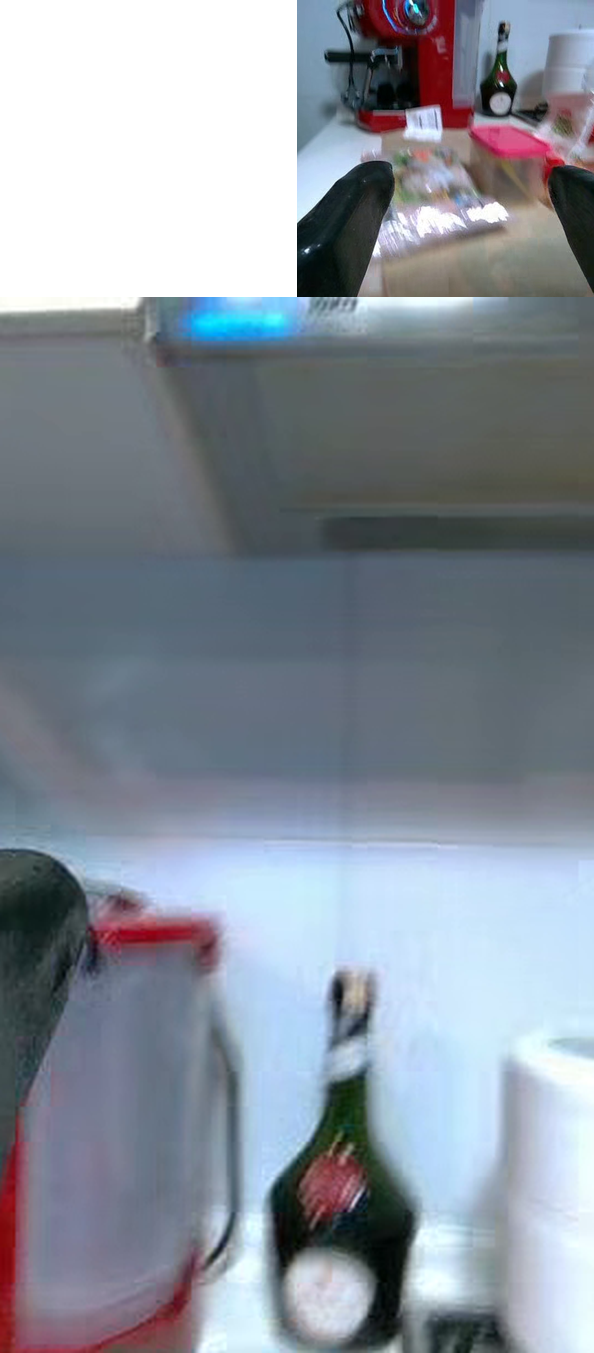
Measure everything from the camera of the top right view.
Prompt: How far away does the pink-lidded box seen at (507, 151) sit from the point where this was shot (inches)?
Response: around 9.3 in

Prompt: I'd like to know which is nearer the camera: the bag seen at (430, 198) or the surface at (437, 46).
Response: the bag seen at (430, 198)

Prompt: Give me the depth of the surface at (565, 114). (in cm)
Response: around 26.6 cm

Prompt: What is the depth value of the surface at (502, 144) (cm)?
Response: around 25.2 cm

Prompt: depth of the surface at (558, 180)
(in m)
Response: around 0.093 m

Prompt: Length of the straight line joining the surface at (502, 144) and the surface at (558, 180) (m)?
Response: around 0.160 m

